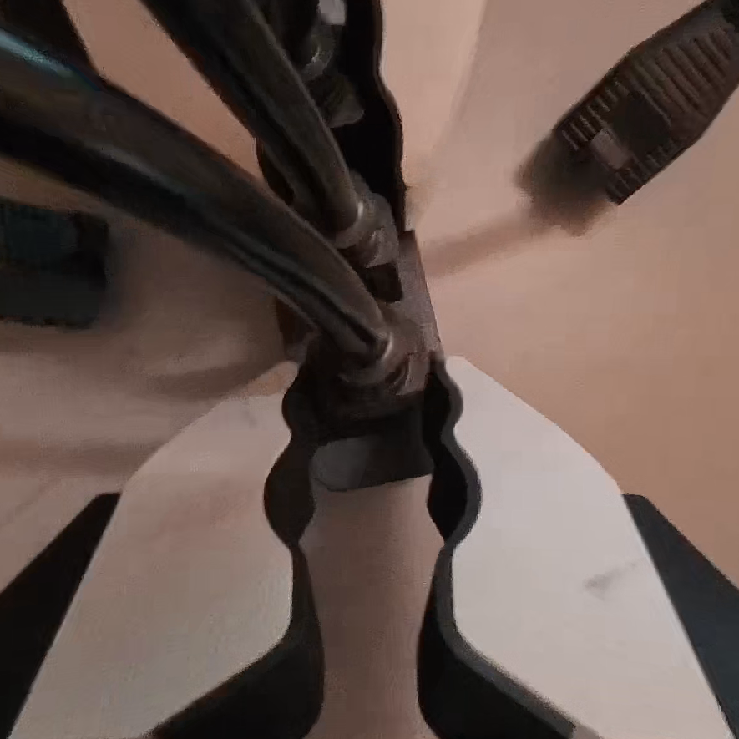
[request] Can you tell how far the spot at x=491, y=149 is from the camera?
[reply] 20.5cm.
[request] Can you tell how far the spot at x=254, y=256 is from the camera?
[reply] 7.3cm.
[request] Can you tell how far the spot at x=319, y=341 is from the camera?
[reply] 11.1cm.
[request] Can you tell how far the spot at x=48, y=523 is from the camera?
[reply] 19.5cm.
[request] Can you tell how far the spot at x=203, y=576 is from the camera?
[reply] 7.9cm.
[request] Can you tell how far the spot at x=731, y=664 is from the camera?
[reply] 6.9cm.
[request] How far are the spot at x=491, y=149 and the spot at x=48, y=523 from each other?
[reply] 17.1cm.
